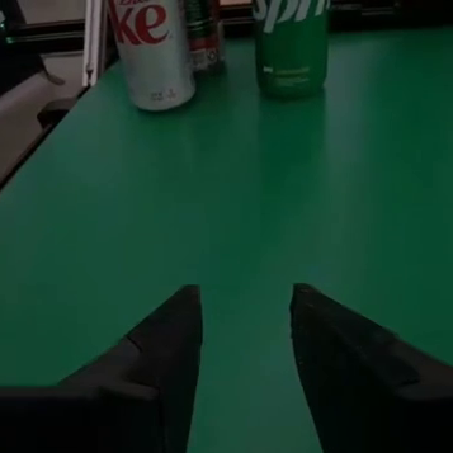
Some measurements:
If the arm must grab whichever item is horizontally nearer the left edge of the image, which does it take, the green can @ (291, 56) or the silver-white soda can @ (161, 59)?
The silver-white soda can.
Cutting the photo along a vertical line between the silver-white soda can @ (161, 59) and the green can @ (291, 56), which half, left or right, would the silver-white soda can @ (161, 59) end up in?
Left.
